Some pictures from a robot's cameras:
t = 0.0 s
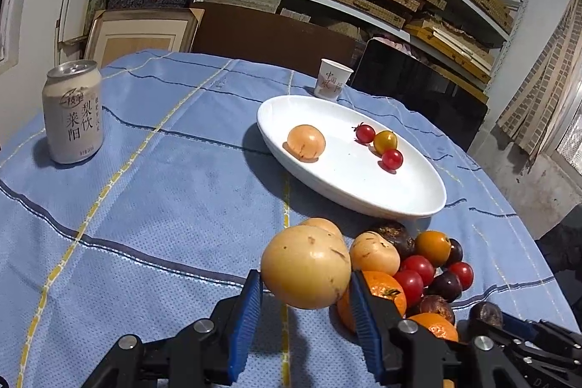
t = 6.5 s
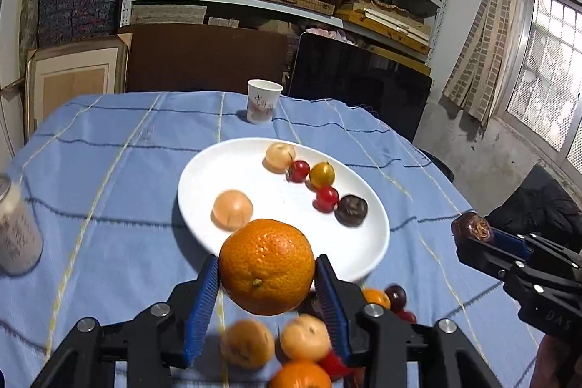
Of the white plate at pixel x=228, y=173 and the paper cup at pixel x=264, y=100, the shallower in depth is the white plate.
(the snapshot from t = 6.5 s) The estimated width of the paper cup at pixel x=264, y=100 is 6.1 cm.
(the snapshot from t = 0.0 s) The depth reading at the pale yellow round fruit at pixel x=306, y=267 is 10.3 cm.
